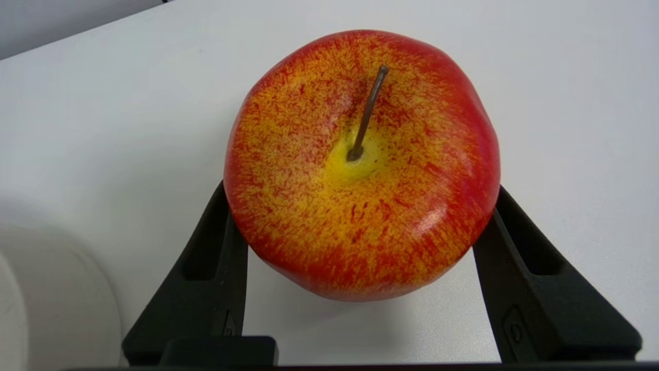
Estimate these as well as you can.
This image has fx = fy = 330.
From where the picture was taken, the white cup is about 4.4 inches away.
